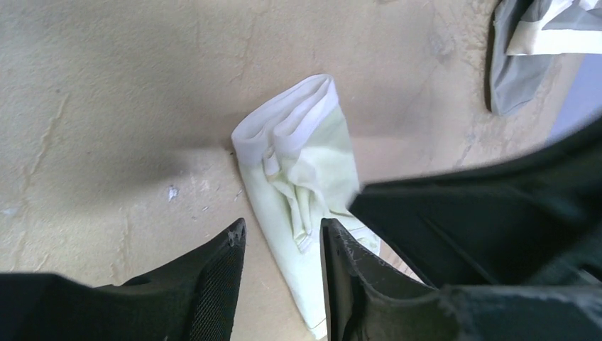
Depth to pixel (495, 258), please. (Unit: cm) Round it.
13 centimetres
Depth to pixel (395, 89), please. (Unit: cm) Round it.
25 centimetres
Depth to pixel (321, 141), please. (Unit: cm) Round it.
20 centimetres
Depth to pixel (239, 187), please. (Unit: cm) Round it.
19 centimetres
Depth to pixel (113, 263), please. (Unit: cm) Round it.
16 centimetres
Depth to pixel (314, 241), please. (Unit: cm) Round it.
25 centimetres
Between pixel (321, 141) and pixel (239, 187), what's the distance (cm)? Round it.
6 centimetres
